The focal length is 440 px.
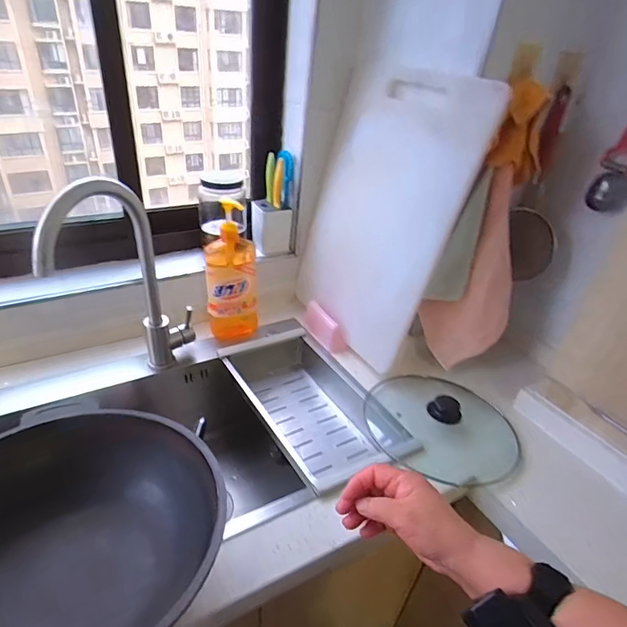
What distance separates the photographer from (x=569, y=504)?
2.160 feet

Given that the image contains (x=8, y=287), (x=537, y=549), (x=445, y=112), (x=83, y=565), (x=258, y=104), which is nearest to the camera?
(x=83, y=565)

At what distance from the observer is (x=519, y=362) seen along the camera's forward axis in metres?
0.958

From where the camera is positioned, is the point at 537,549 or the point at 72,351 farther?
the point at 72,351

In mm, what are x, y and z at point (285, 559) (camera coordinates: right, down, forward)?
(-37, 316, 532)

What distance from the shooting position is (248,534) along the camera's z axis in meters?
0.552

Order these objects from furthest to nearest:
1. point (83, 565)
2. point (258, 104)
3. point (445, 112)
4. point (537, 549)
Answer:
point (258, 104)
point (445, 112)
point (537, 549)
point (83, 565)

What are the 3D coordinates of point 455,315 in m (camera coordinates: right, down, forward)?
(0.252, 0.007, 0.800)

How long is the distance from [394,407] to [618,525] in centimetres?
36.4

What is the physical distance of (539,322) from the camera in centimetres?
88.6

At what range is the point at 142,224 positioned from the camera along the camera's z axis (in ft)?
2.202

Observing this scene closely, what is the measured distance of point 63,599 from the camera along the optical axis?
1.373 feet

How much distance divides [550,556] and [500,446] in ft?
0.592

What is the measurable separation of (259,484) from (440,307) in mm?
518

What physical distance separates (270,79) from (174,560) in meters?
0.881

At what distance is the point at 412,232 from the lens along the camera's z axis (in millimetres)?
788

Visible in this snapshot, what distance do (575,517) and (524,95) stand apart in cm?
63.6

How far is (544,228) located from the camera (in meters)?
0.830

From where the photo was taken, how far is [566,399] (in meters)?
0.752

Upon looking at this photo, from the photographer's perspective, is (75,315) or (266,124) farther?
(266,124)

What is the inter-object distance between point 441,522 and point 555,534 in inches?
16.49

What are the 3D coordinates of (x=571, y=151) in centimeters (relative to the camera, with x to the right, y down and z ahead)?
(42.1, -26.2, 76.9)

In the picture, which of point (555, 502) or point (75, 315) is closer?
point (555, 502)
